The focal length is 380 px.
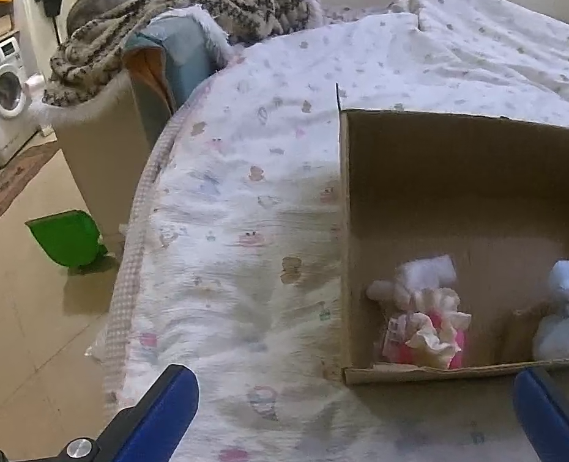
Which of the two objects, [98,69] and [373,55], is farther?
[373,55]

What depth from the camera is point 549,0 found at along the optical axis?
1249mm

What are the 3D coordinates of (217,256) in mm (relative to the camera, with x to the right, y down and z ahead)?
(-63, 23, 347)

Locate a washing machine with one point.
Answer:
(3, 96)

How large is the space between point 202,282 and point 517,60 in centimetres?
104.7

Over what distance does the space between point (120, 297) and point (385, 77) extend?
676 millimetres

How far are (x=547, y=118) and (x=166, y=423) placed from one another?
755 mm

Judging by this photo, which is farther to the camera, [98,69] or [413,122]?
[98,69]

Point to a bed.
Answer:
(483, 44)

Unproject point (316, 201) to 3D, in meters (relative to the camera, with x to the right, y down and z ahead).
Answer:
(0.034, -0.031, 0.405)

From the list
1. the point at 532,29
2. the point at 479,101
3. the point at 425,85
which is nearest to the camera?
the point at 479,101

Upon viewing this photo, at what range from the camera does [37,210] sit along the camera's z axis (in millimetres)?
1497

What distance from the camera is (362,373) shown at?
0.18m

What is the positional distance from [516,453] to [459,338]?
3.84 inches

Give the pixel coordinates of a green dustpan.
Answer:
(67, 242)

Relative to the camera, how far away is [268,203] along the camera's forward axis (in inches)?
15.90

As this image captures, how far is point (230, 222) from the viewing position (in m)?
0.38

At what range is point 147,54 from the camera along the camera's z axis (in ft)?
1.52

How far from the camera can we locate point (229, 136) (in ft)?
1.52

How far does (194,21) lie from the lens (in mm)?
560
